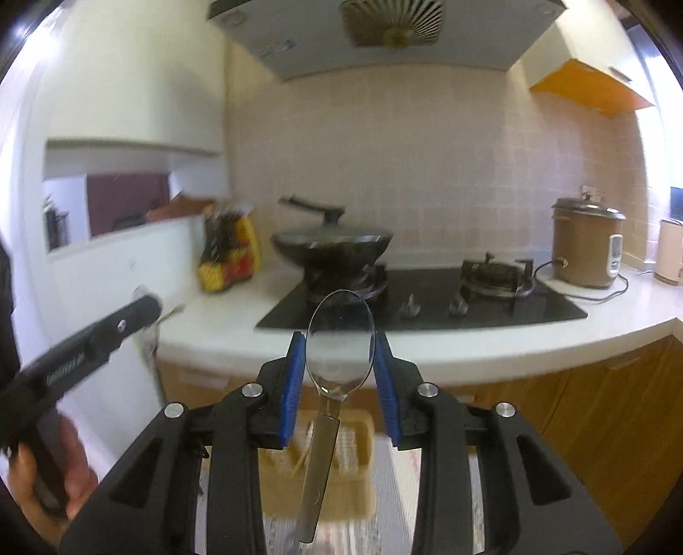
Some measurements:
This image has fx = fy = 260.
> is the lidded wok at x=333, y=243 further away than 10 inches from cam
Yes.
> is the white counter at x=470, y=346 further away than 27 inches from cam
No.
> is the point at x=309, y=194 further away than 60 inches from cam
No.
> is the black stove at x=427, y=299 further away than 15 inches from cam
Yes.
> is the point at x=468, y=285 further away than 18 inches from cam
Yes.
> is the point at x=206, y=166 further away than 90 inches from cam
No.
